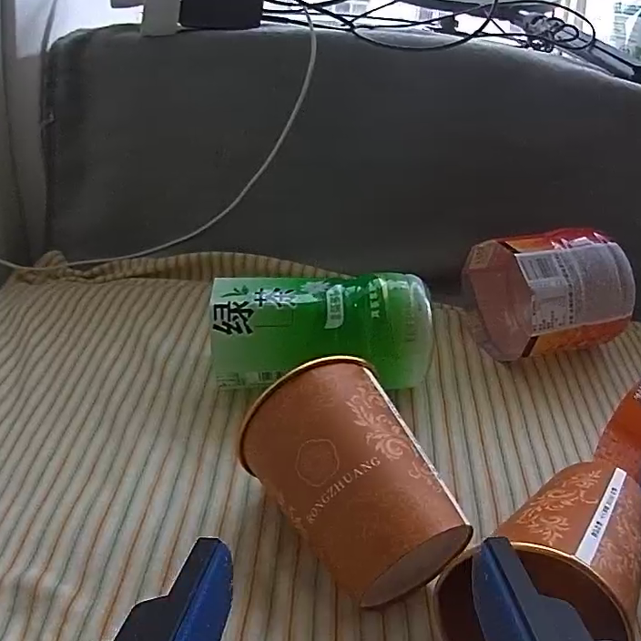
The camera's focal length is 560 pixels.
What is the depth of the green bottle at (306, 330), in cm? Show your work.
Real size ≈ 11.5 cm
Opposite edges: (209, 330), (431, 330)
Size in pixels = 431 - 209 = 222 px
Distance from the camera = focal length × real size / size in pixels = 560 × 11.5 / 222 = 29.0 cm
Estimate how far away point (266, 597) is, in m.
0.214
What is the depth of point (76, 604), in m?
0.197
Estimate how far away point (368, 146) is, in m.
0.390
